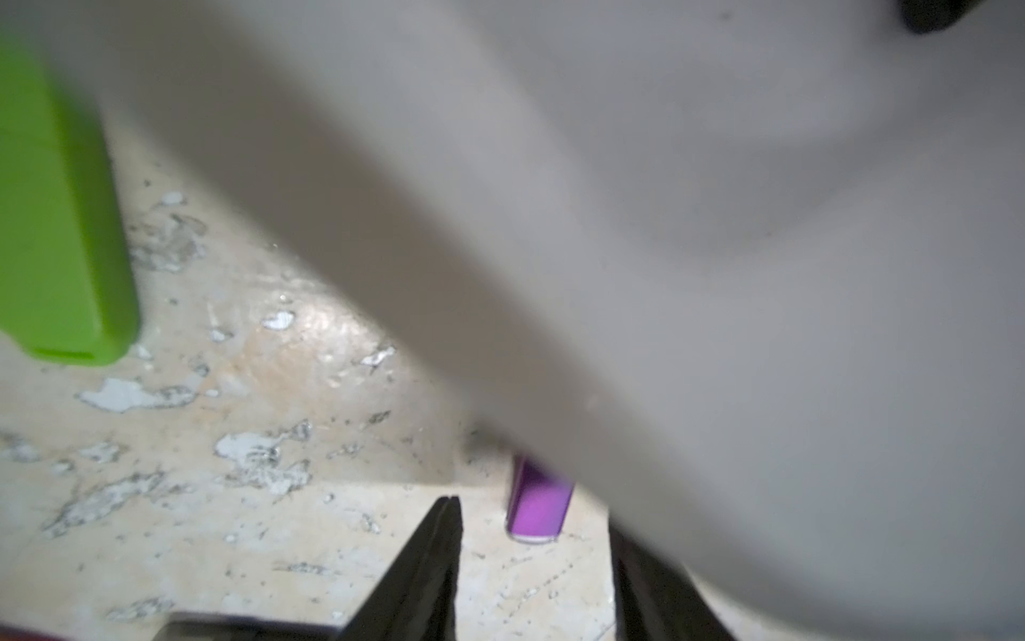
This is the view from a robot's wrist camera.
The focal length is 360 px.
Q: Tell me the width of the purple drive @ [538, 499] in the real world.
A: 0.7 in
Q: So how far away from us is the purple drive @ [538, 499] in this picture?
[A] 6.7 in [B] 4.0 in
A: [B]
